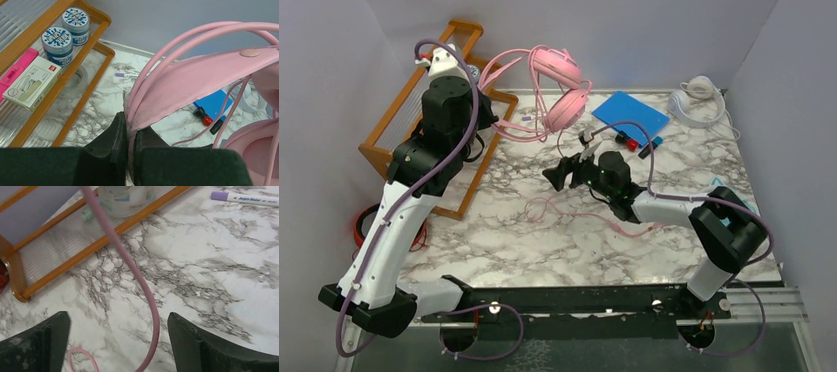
Operator: Along the direction of approach, how far does the purple marker at pixel (x=247, y=199) lie ahead of the tips?
Robot: 25.4 cm.
Operator: If I wanted my jaws lined up with the purple marker at pixel (x=247, y=199), how far would I slide sideways?
Robot: For the purple marker at pixel (x=247, y=199): 21.6 cm to the right.
